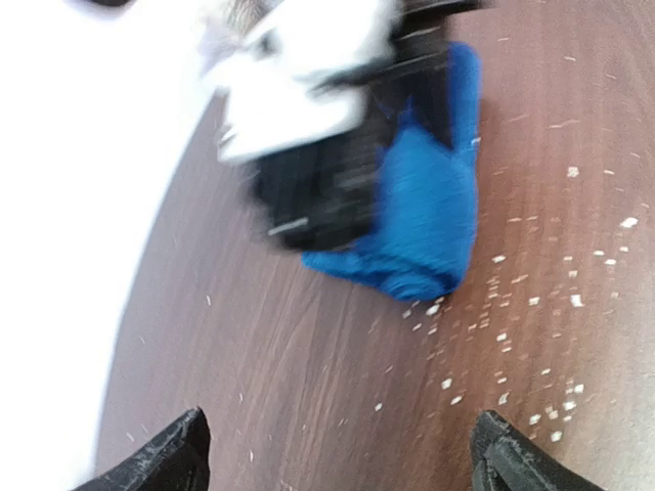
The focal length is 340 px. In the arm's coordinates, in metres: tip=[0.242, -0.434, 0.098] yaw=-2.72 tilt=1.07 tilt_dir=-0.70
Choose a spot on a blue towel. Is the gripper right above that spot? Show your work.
Blue towel: at (415, 258)
Spot straight below the gripper: (446, 425)
Error right in the picture ~ 0.013 m (measured in the arm's xy plane; from this camera angle, the point appears left of the landing spot)
Error up in the picture ~ 0.069 m
Picture right, in the arm's axes = (cos(yaw), sin(yaw)) = (cos(-2.72), sin(-2.72)) = (-0.912, -0.409)
Picture up, in the arm's axes = (-sin(yaw), cos(yaw)) = (0.409, -0.912)
Move = error right * picture right + error up * picture up = 0.013 * (-0.912, -0.409) + 0.069 * (0.409, -0.912) = (0.016, -0.068) m
New position = tip + move = (0.242, -0.434) + (0.016, -0.068) = (0.258, -0.502) m
Distance to move = sqrt(0.016**2 + (-0.068)**2) = 0.070 m
Lined up (within 0.02 m)? 0.070 >= 0.02, so no
